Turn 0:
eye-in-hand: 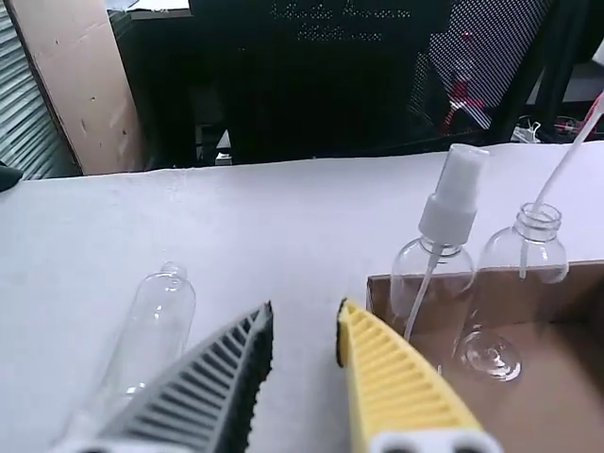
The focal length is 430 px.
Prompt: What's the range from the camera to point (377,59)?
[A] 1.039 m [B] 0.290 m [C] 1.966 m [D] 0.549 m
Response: D

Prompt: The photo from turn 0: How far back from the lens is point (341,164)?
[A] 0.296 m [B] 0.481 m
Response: B

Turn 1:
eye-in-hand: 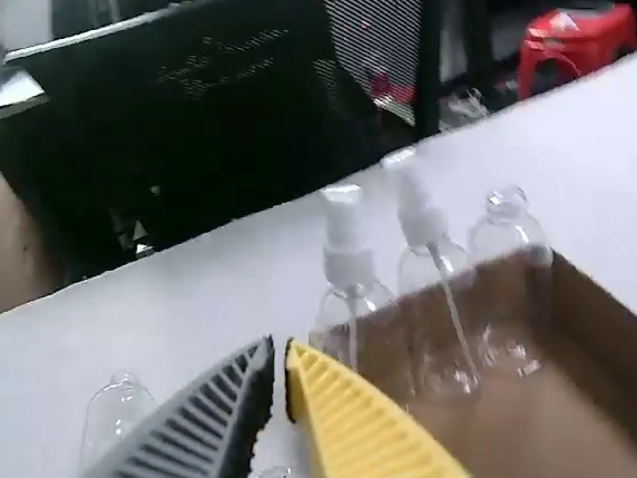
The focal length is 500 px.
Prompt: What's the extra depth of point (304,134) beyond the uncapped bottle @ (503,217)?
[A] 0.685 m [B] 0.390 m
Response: B

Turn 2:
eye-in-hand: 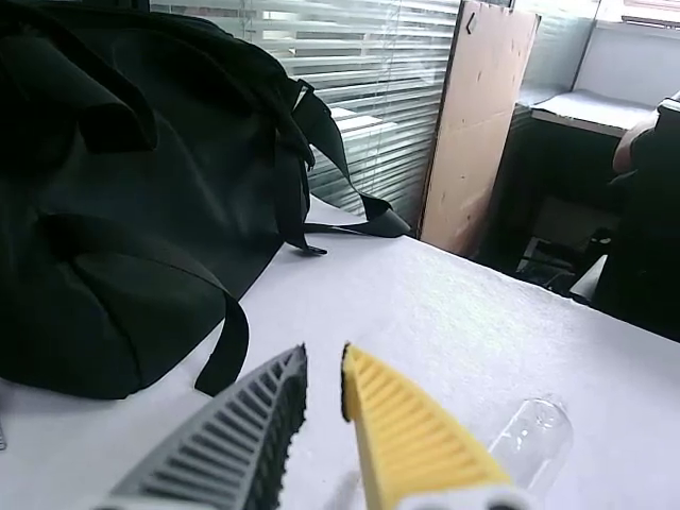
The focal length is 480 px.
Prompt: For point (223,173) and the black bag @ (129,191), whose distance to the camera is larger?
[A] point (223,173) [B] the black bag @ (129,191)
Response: A

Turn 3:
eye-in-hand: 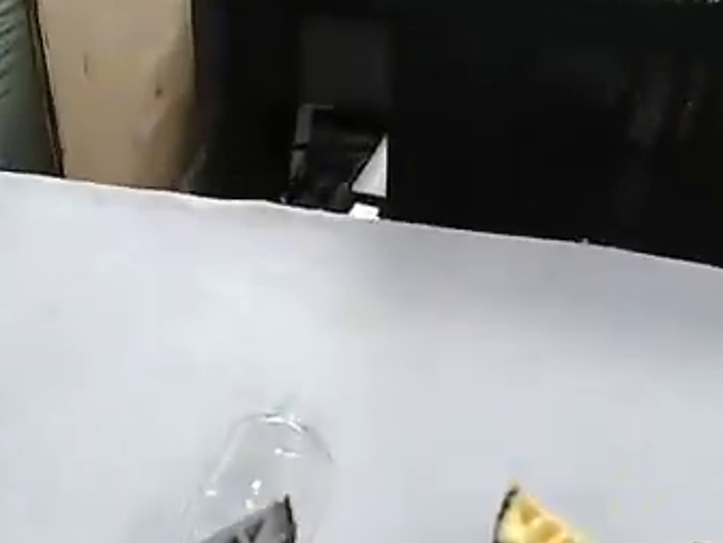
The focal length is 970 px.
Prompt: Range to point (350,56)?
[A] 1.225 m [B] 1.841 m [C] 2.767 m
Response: B

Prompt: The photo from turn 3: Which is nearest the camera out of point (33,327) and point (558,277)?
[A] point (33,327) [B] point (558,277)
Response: A

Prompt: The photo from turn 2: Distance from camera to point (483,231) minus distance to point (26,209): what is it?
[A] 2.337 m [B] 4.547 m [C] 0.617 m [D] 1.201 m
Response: D

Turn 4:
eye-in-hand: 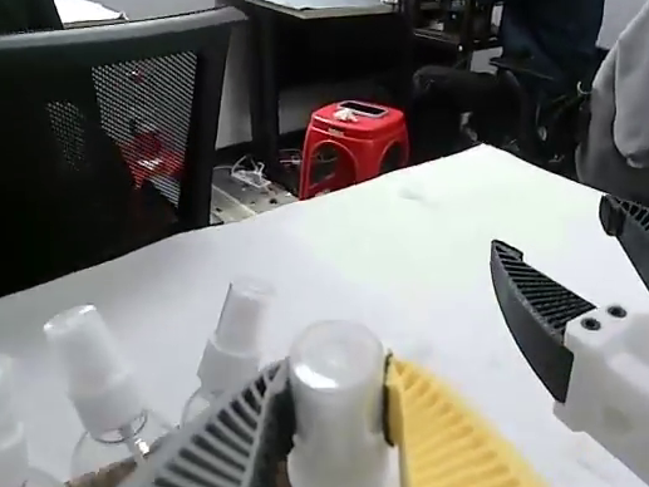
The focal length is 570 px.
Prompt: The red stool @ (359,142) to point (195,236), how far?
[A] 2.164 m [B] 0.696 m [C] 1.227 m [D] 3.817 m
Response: C

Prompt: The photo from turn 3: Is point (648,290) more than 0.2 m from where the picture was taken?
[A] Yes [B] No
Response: A

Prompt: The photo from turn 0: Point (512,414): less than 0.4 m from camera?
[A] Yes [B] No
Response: A

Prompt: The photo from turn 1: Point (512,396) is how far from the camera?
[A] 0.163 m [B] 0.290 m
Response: B

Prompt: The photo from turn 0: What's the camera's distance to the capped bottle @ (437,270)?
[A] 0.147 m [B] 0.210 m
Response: B

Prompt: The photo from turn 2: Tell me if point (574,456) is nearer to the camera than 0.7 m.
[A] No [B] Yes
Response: B

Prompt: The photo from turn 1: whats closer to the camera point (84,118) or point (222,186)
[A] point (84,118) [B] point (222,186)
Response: A

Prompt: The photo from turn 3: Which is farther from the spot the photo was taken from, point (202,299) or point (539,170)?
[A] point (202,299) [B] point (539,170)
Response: B

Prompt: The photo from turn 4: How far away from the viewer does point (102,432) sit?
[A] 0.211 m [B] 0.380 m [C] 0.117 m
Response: A

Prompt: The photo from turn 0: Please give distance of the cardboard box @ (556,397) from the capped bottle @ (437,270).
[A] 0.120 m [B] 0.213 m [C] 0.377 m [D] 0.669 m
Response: A

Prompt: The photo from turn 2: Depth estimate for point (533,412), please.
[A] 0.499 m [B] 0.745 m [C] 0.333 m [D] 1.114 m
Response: C

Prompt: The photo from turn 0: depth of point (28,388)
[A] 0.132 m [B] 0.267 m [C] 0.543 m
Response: B

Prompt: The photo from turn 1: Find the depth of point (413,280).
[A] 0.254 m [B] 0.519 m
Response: A

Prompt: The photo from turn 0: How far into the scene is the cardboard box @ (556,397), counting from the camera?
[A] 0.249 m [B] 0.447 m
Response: A

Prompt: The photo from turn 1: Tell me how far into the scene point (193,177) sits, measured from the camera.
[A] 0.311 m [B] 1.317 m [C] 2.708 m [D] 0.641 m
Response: D

